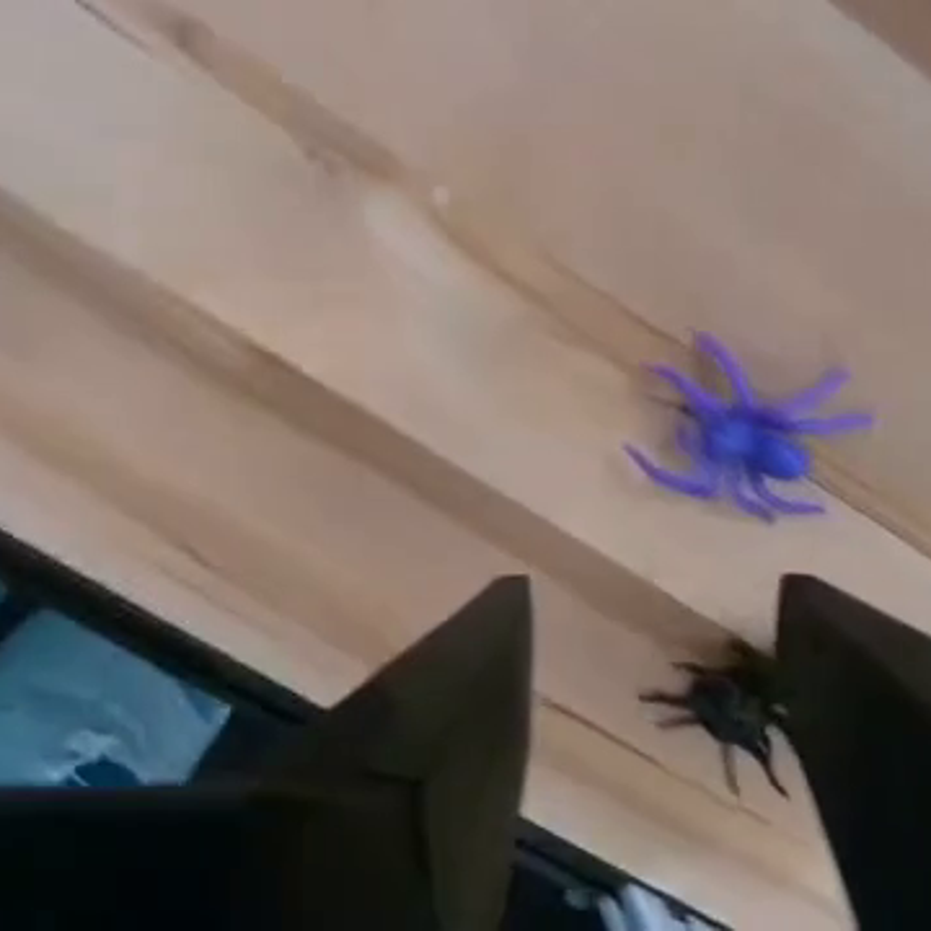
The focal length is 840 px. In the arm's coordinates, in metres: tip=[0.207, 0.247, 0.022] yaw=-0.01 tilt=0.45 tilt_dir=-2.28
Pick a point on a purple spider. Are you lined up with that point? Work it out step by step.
Purple spider: at (748, 443)
Where the gripper would land: (710, 476)
Offset right in the picture ≈ 0.005 m
Offset up in the picture ≈ 0.007 m
Picture right, in the arm's axes = (cos(yaw), sin(yaw)) = (cos(-0.01), sin(-0.01)) = (1.000, -0.010)
Picture up, in the arm's axes = (-sin(yaw), cos(yaw)) = (0.010, 1.000)
Move = offset right · picture right + offset up · picture up = 0.005 · (1.000, -0.010) + 0.007 · (0.010, 1.000) = (0.005, 0.007) m
Target = tip + move = (0.207, 0.247) + (0.005, 0.007) = (0.212, 0.254) m
Length of the move = √(0.005² + 0.007²) = 0.009 m
Lined up (within 0.02 m)? 0.009 < 0.02, so yes
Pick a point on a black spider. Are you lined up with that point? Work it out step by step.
Black spider: at (722, 709)
Where the gripper would land: (710, 476)
Offset right in the picture ≈ 0.009 m
Offset up in the picture ≈ -0.057 m
Picture right, in the arm's axes = (cos(yaw), sin(yaw)) = (cos(-0.01), sin(-0.01)) = (1.000, -0.010)
Picture up, in the arm's axes = (-sin(yaw), cos(yaw)) = (0.010, 1.000)
Move = offset right · picture right + offset up · picture up = 0.009 · (1.000, -0.010) + (-0.057) · (0.010, 1.000) = (0.008, -0.057) m
Target = tip + move = (0.207, 0.247) + (0.008, -0.057) = (0.215, 0.190) m
Length of the move = √(0.008² + (-0.057)²) = 0.058 m
Lined up (within 0.02 m)? 0.058 ≥ 0.02, so no
